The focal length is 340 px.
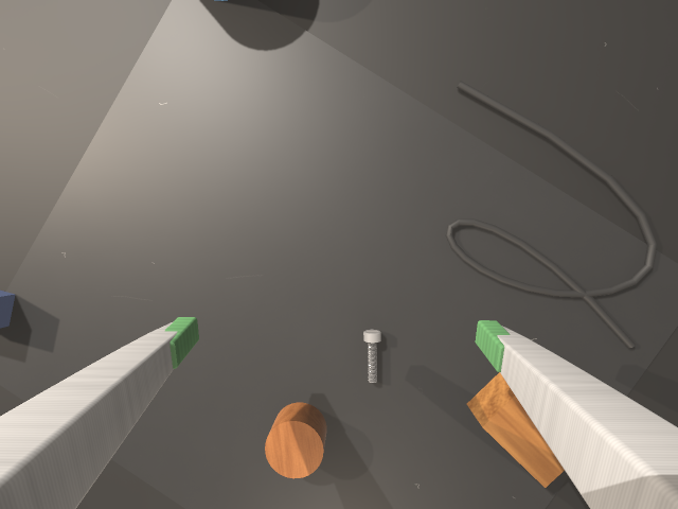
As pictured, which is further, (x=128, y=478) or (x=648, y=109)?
(x=128, y=478)

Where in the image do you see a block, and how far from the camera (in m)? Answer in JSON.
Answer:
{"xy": [515, 429], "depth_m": 0.168}

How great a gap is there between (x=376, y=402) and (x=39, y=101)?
0.856ft

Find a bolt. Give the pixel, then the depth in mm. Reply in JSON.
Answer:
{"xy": [372, 352], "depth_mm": 188}

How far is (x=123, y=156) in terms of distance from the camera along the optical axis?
0.197 m

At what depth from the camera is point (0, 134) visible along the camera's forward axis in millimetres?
201

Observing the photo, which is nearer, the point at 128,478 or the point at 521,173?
the point at 521,173

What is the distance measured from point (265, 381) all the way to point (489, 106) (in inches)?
7.79

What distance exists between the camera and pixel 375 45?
7.40 inches

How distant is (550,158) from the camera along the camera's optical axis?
18.6cm

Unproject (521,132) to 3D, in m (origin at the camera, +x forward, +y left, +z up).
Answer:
(0.186, -0.099, 0.066)

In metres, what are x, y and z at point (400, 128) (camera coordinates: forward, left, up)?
(0.188, -0.034, 0.069)

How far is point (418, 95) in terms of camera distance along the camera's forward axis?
18.8cm

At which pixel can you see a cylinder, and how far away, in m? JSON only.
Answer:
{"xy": [297, 440], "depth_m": 0.178}

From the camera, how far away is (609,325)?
184 mm

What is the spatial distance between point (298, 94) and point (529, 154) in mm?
131

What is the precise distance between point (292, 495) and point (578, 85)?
0.279 m

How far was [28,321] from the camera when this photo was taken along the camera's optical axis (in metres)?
0.204

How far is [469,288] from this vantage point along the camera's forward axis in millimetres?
190
